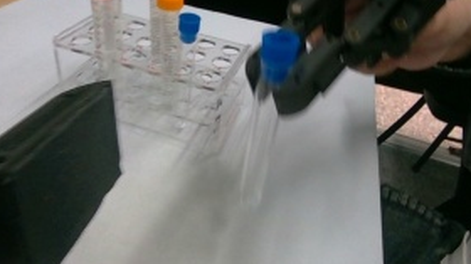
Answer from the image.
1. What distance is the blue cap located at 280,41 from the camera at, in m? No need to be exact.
0.16 metres.
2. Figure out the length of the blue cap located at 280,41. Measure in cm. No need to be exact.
2 centimetres.
